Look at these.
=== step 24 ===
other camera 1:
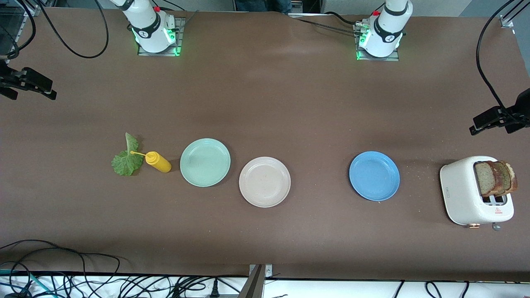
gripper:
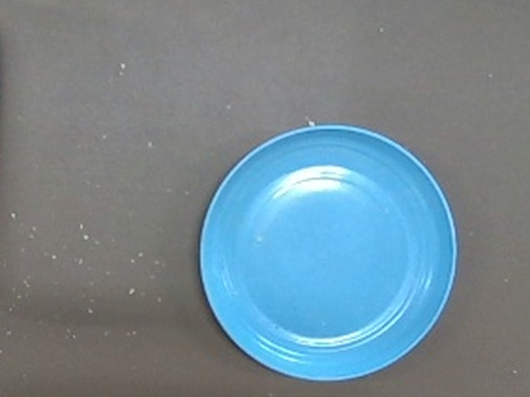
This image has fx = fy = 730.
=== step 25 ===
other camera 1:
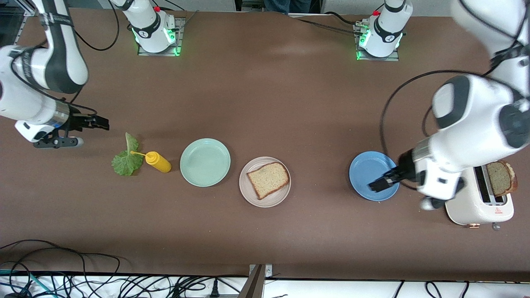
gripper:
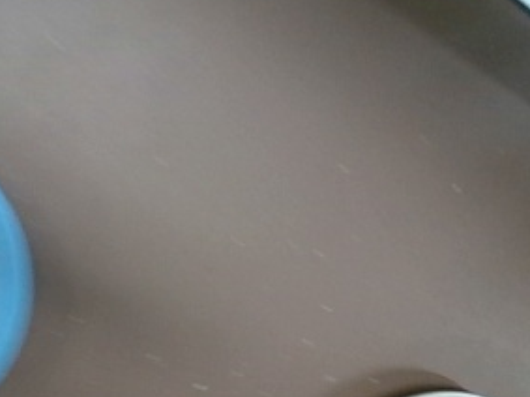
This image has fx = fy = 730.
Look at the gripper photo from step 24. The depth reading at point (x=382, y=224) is 590 mm.
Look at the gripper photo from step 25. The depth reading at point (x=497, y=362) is 565 mm.
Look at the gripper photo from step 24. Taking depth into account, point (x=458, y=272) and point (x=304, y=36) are 227 mm apart.
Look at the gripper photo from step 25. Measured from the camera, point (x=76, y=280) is 450 mm away.
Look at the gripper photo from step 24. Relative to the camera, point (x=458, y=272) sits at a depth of 610 mm.
